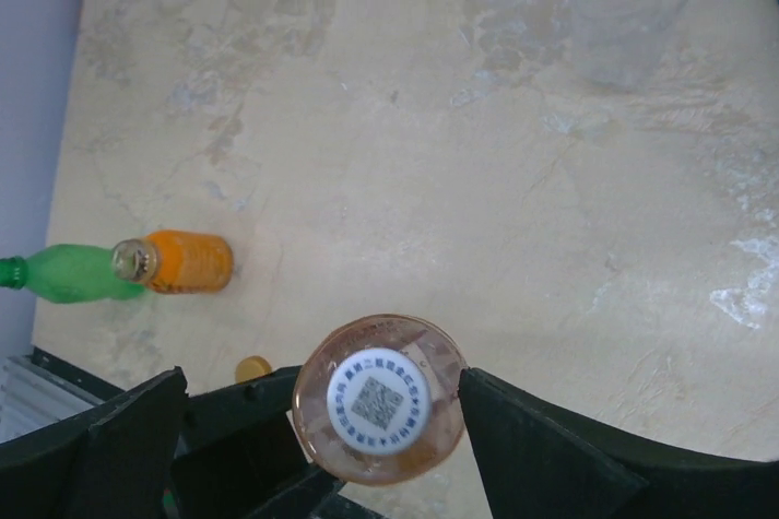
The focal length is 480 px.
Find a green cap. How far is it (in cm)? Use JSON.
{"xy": [10, 270], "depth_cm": 43.1}
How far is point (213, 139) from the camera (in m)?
0.523
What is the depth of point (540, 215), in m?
0.369
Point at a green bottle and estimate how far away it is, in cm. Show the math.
Position in the image: (68, 275)
Edges: (67, 245), (67, 303)
Span in pixels = 303 - 245 = 58 px
Actual span ≈ 5.9 cm
Distance = focal length · actual span / span in pixels = 480 · 5.9 / 58 = 48.8 cm
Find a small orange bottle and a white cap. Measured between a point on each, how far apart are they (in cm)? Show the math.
Small orange bottle: at (175, 261), depth ≈ 43.3 cm
White cap: at (377, 387), depth ≈ 16.2 cm
Offset in the image plane ≈ 16.4 cm
Depth offset = 43.3 - 16.2 = 27.1 cm
Distance = √(offset in the image plane² + depth offset²) = √(16.4² + 27.1²) = 31.7 cm
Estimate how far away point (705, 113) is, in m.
0.322
